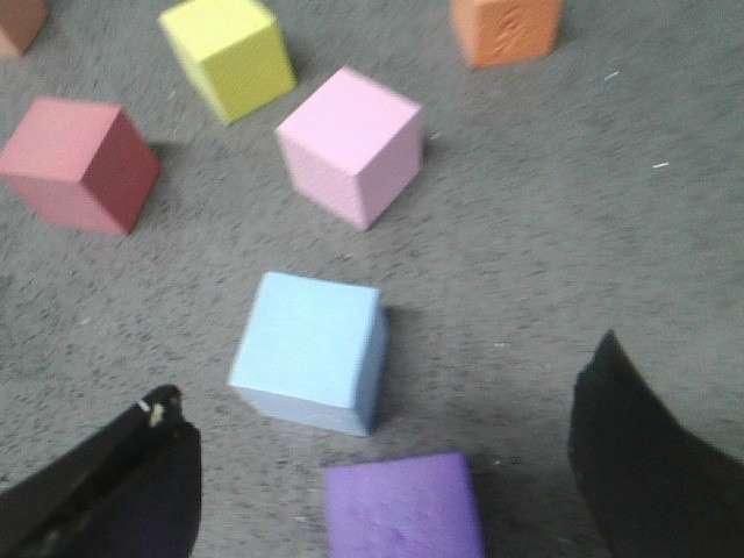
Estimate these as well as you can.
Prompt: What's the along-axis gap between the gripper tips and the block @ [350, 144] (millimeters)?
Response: 230 mm

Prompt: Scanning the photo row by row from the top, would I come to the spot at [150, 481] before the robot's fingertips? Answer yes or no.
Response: no

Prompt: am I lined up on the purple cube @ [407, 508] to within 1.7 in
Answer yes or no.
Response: no

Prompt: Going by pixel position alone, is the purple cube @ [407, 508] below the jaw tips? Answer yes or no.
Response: yes

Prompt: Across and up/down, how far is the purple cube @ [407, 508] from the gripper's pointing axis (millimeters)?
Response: 12 mm to the right and 101 mm down

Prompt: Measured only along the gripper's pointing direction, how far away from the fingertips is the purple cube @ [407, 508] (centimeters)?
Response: 8.4 cm

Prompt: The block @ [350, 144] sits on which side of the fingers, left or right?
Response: left

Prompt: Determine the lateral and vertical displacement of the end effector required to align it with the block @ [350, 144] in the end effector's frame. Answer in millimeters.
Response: 15 mm to the left and 21 mm up

